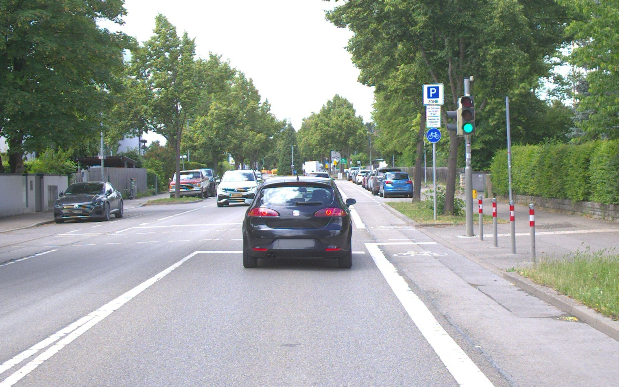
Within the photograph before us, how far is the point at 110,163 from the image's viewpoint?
7164cm

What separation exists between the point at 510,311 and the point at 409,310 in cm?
111

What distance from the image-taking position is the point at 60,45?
40.4 m

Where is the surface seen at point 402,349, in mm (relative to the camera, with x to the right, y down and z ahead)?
(829, 1384, 9643)

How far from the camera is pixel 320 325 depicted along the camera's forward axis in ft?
36.4

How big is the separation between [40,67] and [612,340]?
36467 mm

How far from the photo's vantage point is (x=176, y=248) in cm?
2258

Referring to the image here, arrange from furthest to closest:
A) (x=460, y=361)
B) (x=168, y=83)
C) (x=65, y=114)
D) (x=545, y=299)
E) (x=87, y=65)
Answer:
(x=168, y=83), (x=87, y=65), (x=65, y=114), (x=545, y=299), (x=460, y=361)

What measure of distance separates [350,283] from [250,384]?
24.6 ft

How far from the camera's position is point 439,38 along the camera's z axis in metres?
33.4

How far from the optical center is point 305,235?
16.3m

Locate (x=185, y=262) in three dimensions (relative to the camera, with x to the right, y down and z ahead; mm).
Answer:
(-2084, 1242, 18827)

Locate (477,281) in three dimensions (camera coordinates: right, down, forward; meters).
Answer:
(2.43, 1.29, 15.74)

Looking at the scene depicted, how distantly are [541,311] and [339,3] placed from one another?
2232 cm

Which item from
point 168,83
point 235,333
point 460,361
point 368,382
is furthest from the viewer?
point 168,83

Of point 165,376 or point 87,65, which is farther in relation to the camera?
point 87,65

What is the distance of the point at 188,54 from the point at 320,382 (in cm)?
5489

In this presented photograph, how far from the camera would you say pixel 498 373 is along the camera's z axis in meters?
8.60

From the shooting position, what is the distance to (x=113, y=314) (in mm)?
11990

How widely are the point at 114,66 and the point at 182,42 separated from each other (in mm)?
15323

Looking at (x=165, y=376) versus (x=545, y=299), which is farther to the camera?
(x=545, y=299)

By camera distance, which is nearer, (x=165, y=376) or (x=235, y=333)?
(x=165, y=376)

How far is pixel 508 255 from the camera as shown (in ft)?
64.5
